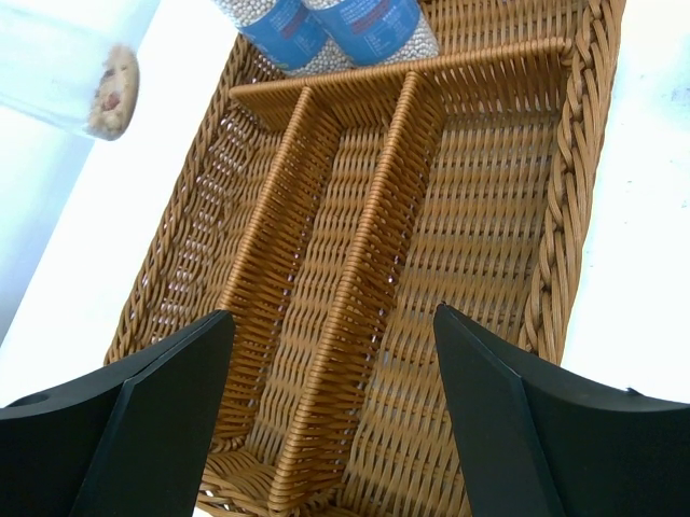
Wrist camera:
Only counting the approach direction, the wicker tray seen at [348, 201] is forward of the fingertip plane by 15 centimeters.
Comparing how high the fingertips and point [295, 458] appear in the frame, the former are higher.
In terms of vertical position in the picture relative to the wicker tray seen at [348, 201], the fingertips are further down.
